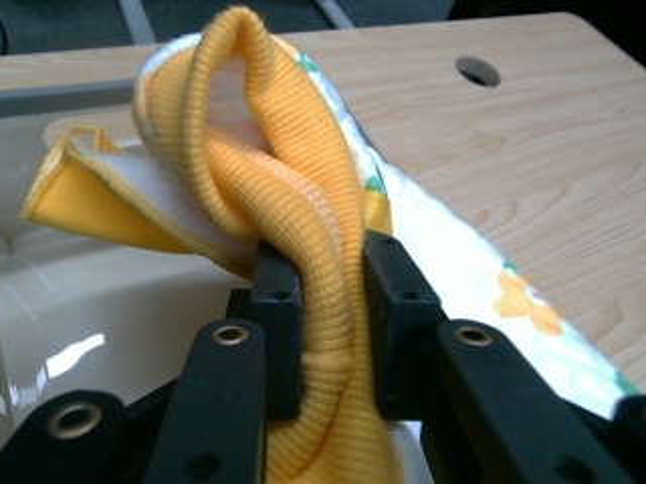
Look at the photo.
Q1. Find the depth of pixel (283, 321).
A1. Roughly 7.6 cm.

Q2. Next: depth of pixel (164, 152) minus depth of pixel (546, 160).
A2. Roughly -30.8 cm.

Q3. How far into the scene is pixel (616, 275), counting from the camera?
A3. Roughly 34.4 cm.

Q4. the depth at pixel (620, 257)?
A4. Roughly 35.6 cm.

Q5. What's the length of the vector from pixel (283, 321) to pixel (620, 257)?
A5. Roughly 36.5 cm.

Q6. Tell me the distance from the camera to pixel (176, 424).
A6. Roughly 5.1 cm.

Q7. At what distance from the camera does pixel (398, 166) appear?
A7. Roughly 34.6 cm.

